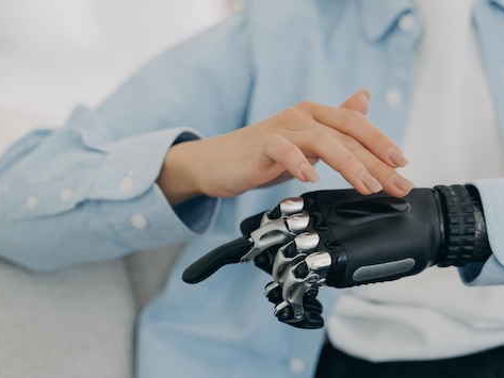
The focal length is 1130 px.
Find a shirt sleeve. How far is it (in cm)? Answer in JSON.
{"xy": [115, 162], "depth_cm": 86.4}
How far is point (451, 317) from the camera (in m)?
0.87
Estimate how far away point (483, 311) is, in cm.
84.9
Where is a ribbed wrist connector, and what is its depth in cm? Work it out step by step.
Position in the image: (462, 226)
Opposite edges: (458, 185), (466, 264)
Size in the image = sqrt((466 - 458)**2 + (264 - 185)**2) = 79 px
True size ~ 5.2 cm
Distance from the camera = focal length * true size / size in the image = 1130 * 5.2 / 79 = 74.4 cm
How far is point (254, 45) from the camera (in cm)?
93.9
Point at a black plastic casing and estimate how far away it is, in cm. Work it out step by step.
Position in the image: (376, 233)
Opposite edges: (309, 228), (443, 235)
Size in the image = sqrt((443 - 309)**2 + (235 - 228)**2) = 134 px
True size ~ 8.5 cm
Distance from the camera = focal length * true size / size in the image = 1130 * 8.5 / 134 = 71.7 cm
